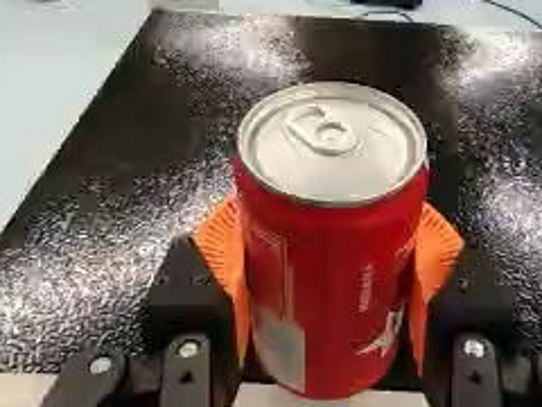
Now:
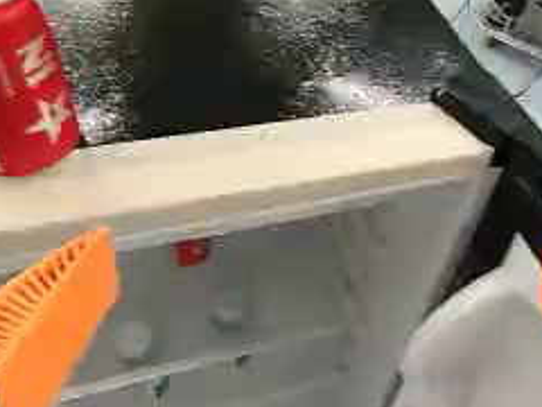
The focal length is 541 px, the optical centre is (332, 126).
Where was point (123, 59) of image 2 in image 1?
hidden
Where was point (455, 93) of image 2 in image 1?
out of view
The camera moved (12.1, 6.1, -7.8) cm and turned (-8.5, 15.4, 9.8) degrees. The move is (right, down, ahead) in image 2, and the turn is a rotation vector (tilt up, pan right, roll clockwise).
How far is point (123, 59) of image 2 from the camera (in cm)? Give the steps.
In image 1: hidden, so can't triangulate
Depth by eye: about 37.3 cm
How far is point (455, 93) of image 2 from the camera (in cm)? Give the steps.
In image 1: out of view, so can't triangulate
Depth by eye: about 35.4 cm
